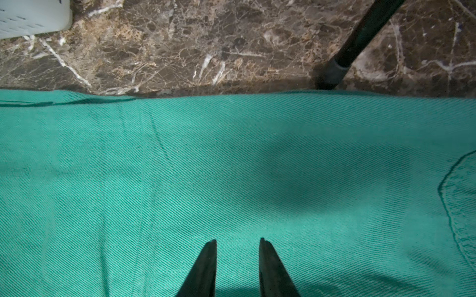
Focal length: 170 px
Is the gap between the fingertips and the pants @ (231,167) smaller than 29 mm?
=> no
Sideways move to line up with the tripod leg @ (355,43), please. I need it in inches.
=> It's 3.1 in to the right.
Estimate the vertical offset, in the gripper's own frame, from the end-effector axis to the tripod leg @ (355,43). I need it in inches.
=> Go 3.9 in up.
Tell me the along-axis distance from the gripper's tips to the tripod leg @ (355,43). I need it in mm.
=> 66 mm forward.
